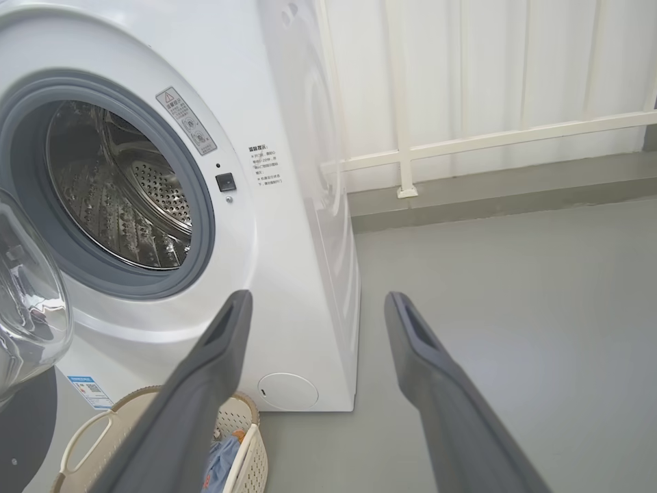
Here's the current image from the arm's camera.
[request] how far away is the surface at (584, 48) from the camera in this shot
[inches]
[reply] approx. 38.4in
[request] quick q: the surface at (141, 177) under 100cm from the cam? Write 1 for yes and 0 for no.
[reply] 1
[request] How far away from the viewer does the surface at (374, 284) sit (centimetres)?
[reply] approx. 93.0cm
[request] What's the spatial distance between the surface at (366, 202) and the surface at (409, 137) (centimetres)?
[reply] approx. 26.1cm
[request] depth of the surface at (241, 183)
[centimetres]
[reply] approx. 40.5cm
